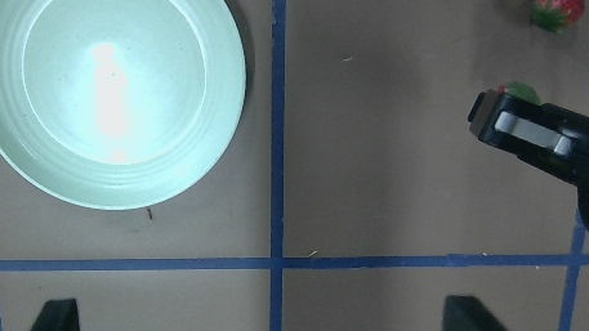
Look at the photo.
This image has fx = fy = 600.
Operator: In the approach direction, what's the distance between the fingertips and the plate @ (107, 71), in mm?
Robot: 299
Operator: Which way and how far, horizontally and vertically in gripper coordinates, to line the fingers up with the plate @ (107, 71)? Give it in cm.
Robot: left: 9.9 and up: 4.6
